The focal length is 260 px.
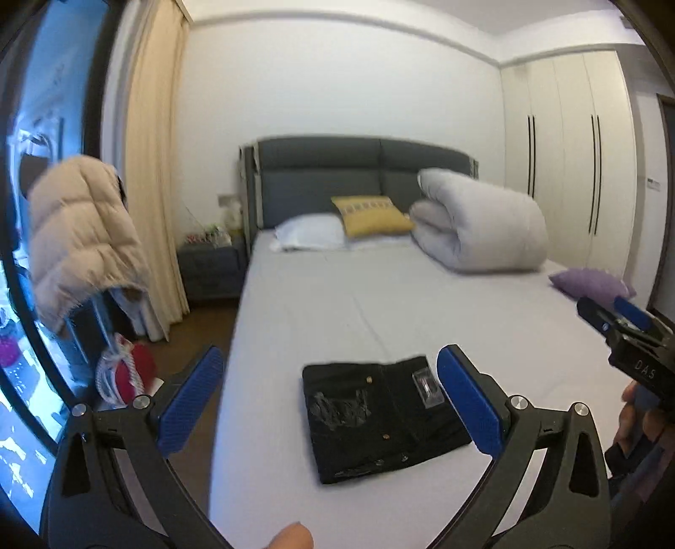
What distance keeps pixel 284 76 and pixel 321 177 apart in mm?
781

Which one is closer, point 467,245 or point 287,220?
point 467,245

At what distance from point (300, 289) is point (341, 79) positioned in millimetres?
1483

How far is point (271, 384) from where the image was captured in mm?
560

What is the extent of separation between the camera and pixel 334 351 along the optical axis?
67.5cm

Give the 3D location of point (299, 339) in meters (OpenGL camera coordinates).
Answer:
(-0.093, -0.180, -0.729)

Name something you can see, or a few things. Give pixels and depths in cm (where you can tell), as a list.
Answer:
- grey bed [321, 304]: 91.2 cm
- white pillow [310, 232]: 144.8 cm
- yellow cushion [371, 215]

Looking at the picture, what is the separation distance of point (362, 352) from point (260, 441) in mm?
354

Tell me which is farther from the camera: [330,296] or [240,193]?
[240,193]

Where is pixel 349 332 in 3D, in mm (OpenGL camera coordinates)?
(51, -165, -754)

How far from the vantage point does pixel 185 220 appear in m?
1.55

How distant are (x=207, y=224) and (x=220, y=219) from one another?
0.10 metres

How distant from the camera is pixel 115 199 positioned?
842mm

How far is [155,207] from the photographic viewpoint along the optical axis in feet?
3.93

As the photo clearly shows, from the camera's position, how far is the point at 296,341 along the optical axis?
715 mm

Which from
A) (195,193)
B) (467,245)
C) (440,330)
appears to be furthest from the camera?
(195,193)

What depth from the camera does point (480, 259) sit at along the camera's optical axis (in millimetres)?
1079

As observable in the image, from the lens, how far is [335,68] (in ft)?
4.53
